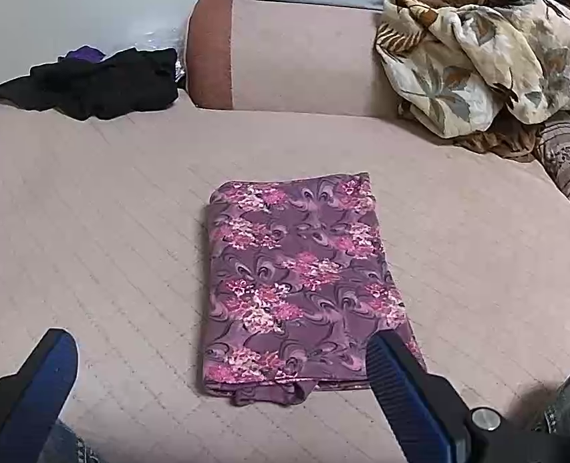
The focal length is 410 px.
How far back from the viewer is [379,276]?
0.492m

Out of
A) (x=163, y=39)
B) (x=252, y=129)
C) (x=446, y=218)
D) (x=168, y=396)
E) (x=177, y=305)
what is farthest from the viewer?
(x=163, y=39)

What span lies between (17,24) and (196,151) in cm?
84.5

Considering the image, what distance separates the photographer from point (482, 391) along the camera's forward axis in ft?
1.352

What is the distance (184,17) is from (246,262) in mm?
869

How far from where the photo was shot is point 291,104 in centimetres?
91.3

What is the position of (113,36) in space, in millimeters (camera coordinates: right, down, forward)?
(-489, -578, 1033)

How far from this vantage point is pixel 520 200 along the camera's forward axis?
710 mm

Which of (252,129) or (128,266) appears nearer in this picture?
(128,266)

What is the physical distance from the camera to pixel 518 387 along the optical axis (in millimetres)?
415

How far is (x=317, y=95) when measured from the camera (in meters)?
0.906

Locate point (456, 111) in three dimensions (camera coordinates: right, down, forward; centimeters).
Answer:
(37.0, -24.8, 79.3)

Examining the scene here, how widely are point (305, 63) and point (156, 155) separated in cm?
40.7

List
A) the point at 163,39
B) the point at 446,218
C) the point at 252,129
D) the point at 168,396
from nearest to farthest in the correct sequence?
the point at 168,396, the point at 446,218, the point at 252,129, the point at 163,39

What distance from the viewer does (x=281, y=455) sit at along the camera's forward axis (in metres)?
0.353

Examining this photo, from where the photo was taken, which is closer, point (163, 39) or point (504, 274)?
point (504, 274)

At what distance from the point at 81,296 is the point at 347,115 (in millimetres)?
686

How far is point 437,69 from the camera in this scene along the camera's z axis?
814mm

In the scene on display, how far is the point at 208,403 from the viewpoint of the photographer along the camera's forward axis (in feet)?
1.251

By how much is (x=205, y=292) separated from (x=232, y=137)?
1.283 feet

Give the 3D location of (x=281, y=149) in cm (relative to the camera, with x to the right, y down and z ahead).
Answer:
(-0.5, -15.3, 75.9)

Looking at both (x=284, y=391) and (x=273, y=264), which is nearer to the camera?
(x=284, y=391)

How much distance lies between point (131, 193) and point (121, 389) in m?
0.344
